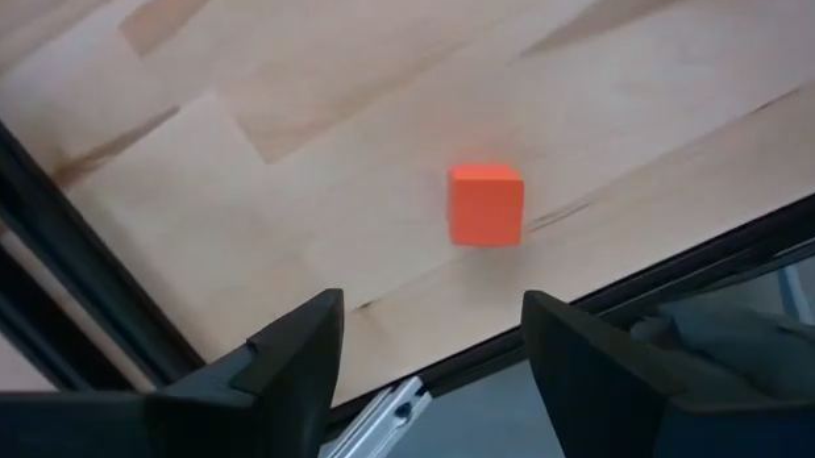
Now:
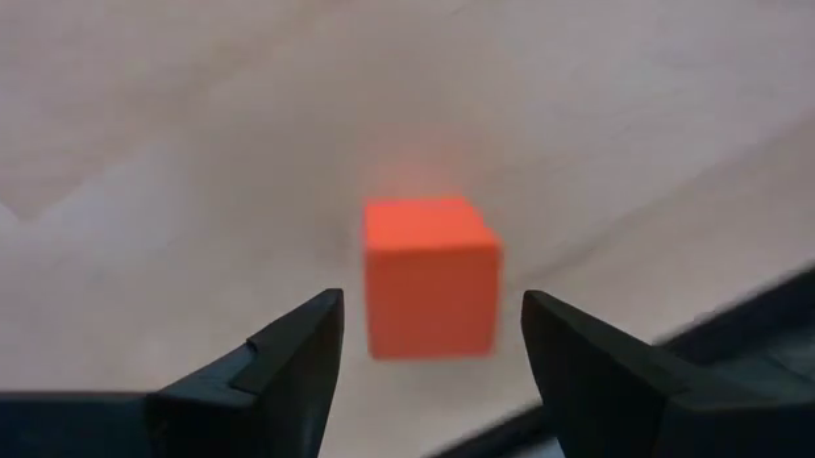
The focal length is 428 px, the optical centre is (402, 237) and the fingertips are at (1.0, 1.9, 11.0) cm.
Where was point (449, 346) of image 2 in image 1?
[499, 240]
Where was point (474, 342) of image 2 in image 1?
[510, 237]
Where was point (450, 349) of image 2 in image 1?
[500, 241]
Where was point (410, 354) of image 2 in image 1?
[477, 243]
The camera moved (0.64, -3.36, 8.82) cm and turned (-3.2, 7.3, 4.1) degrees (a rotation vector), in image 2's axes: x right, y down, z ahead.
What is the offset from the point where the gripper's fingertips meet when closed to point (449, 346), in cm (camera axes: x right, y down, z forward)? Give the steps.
Match in image 1: (499, 240)
Lens distortion: small
Corrected for the turn = (499, 240) rotated by (3.2, -7.3, -4.1) degrees = (442, 211)
Disparity in y = 211 - 346 = -135 px
Pixels from centre = 211 - 237 = -26 px
Depth = (focal length * move down - pixels from centre * move ahead) / disparity = (428 * (-3.36) - (-26) * 8.82) / (-135) = (-1438.08 - (-229.32)) / (-135) = -1208.76 / (-135) = 9.0 cm
Right of the camera = (x - centre x) * depth / focal length = (449 - 402) * 9.0 / 428 = 1.0 cm
Down from the camera = (y - centre y) * depth / focal length = (346 - 237) * 9.0 / 428 = 2.3 cm
Offset = (right, down, depth) - fingertips = (1.0, 2.3, 9.0) - (1.0, 1.9, 11.0) = (0.0, 0.4, -2.0) cm
If I closed now, would that point be between the fingertips? yes
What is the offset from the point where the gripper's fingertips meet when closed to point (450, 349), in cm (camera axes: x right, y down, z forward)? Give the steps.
Match in image 1: (500, 241)
Lens distortion: small
Corrected for the turn = (500, 241) rotated by (3.2, -7.3, -4.1) degrees = (443, 212)
Disparity in y = 212 - 349 = -137 px
Pixels from centre = 212 - 237 = -25 px
Depth = (focal length * move down - pixels from centre * move ahead) / disparity = (428 * (-3.36) - (-25) * 8.82) / (-137) = (-1438.08 - (-220.5)) / (-137) = -1217.58 / (-137) = 8.9 cm
Right of the camera = (x - centre x) * depth / focal length = (450 - 402) * 8.9 / 428 = 1.0 cm
Down from the camera = (y - centre y) * depth / focal length = (349 - 237) * 8.9 / 428 = 2.3 cm
Offset = (right, down, depth) - fingertips = (1.0, 2.3, 8.9) - (1.0, 1.9, 11.0) = (0.0, 0.4, -2.1) cm
If I closed now, would that point be between the fingertips? yes
